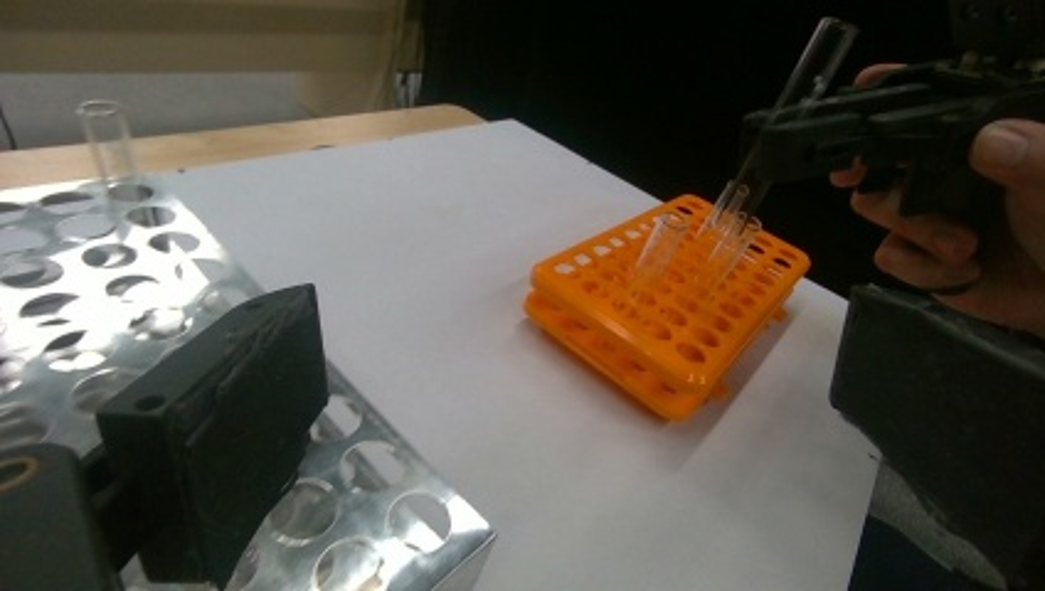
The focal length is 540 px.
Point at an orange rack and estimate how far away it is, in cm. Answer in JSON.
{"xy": [661, 338], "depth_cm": 31.6}
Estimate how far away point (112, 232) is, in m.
0.222
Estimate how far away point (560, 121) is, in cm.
138.3
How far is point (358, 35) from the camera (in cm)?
168.2
